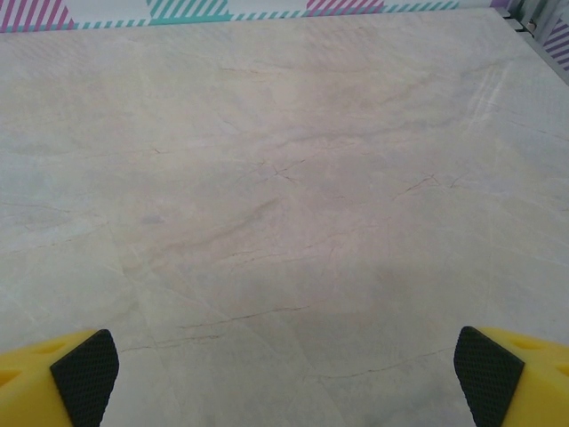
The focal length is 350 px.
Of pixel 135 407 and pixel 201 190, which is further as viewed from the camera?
pixel 201 190

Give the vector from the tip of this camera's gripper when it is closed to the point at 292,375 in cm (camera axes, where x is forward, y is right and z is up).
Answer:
(6.2, 0.4, -3.6)

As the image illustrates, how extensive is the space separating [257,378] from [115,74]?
278 mm

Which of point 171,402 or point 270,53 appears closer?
point 171,402

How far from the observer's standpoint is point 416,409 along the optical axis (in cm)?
14.5

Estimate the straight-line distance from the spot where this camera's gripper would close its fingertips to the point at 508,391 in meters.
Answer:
0.050

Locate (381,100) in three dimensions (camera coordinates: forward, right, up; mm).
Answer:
(269, 79, 88)

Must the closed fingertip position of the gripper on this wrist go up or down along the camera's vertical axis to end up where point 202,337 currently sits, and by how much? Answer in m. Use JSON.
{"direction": "down", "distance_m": 0.023}

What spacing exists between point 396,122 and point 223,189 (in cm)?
13.6

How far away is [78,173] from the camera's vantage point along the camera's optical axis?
231 millimetres

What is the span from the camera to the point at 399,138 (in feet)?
0.805

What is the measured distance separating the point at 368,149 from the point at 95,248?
182mm

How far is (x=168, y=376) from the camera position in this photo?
6.12 inches

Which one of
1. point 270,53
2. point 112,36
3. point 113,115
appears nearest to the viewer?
point 113,115

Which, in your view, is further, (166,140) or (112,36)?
(112,36)

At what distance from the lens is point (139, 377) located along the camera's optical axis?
0.156 meters

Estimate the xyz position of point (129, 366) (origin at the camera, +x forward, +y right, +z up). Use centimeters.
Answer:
(15.8, -6.9, -6.9)

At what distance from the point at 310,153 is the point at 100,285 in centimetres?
15.0

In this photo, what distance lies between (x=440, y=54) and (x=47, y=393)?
356mm

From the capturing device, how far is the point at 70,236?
0.203m

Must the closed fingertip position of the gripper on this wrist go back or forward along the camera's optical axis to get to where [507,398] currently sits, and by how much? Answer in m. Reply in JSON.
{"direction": "back", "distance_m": 0.020}

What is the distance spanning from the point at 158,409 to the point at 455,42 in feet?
1.217

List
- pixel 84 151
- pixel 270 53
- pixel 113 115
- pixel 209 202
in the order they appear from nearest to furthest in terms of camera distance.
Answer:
pixel 209 202 → pixel 84 151 → pixel 113 115 → pixel 270 53

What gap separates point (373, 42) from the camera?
1.070ft

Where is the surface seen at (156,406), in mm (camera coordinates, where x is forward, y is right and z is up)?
(148, -53, -82)

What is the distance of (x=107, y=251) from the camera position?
19.6cm

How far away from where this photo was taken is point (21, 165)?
0.776 feet
